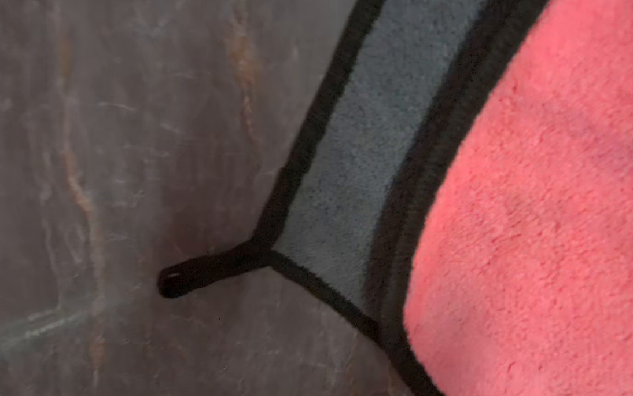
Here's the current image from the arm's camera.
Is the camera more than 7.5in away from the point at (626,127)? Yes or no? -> no
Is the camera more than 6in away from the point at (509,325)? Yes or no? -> no
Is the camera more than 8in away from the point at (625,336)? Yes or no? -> no
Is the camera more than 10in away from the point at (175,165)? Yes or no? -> no
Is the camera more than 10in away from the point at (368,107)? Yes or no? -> no
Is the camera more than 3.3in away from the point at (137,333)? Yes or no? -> yes
